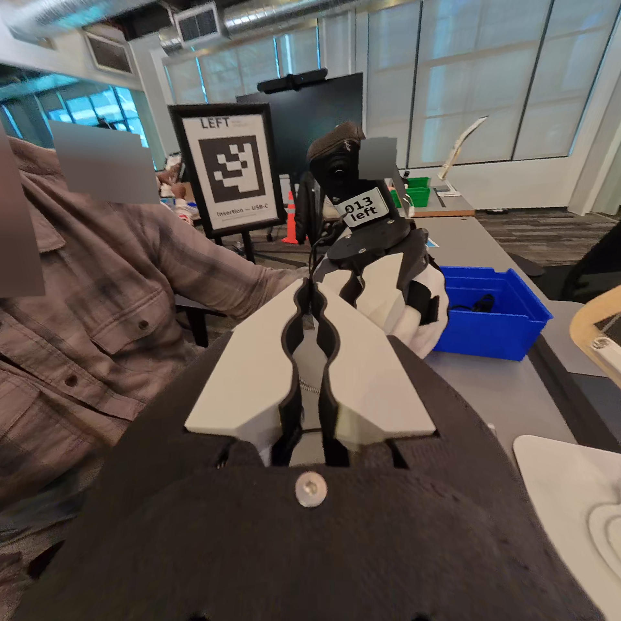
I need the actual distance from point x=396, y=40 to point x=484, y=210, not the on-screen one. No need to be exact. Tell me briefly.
approx 2.9 m

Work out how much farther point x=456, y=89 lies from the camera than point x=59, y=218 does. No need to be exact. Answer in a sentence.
Depth difference is 3.6 m.

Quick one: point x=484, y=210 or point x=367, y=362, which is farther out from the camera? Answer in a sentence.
It's point x=484, y=210.

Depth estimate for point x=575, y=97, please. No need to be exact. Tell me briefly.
3.5 m, roughly.

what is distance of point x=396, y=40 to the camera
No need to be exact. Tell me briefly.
About 3.8 m from the camera.

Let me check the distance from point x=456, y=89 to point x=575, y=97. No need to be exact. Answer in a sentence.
The distance is about 1.5 m.

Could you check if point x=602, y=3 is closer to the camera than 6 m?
Yes.

